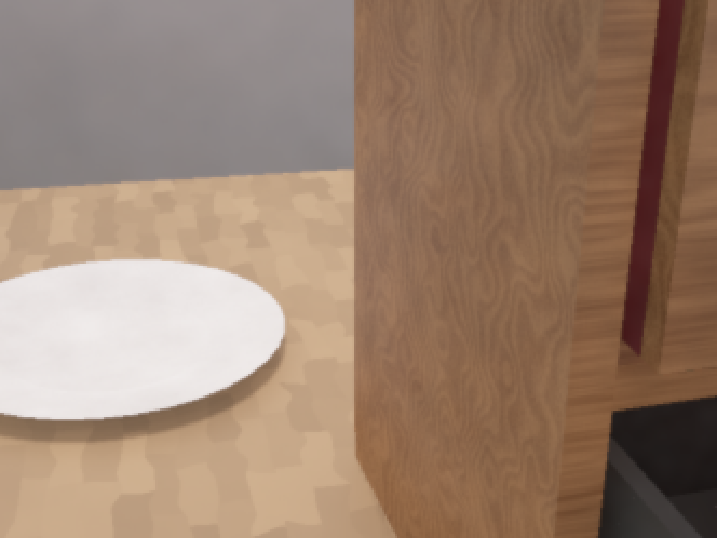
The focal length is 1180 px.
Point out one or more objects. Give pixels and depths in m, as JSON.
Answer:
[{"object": "plate", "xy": [102, 340], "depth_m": 0.790}]

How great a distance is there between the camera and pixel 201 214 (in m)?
1.022

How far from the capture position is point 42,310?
2.723 ft

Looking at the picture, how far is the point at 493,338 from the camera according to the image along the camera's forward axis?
0.430 m

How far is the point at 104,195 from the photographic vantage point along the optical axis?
1067 millimetres

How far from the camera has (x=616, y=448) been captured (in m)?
0.414
